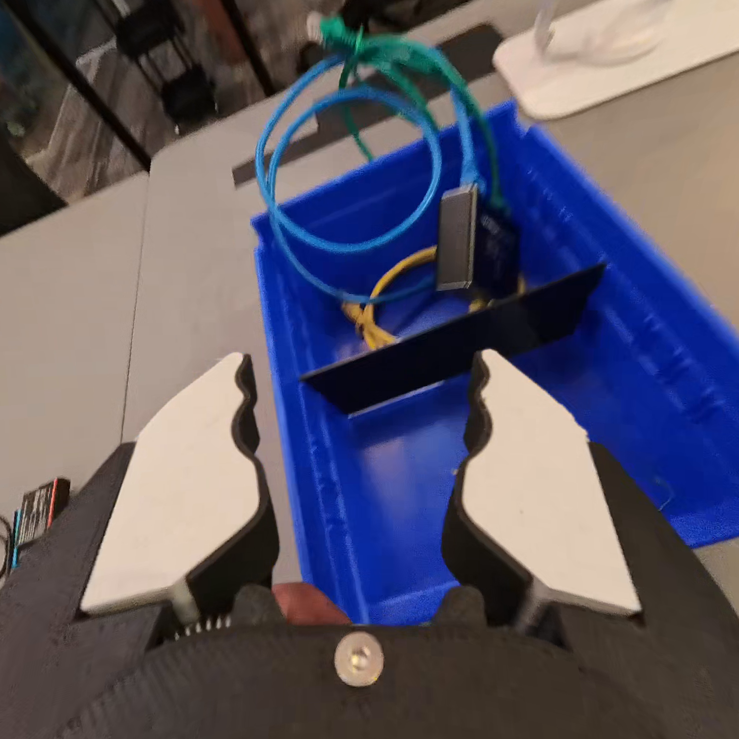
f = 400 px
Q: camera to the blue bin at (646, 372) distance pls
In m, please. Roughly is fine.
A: 0.23 m
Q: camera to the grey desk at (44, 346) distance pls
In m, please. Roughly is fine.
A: 0.50 m
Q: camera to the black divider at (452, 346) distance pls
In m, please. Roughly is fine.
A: 0.27 m
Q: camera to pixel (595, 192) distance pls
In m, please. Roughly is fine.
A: 0.23 m
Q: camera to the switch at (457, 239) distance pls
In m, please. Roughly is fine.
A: 0.26 m
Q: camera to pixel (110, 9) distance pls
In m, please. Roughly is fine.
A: 2.99 m
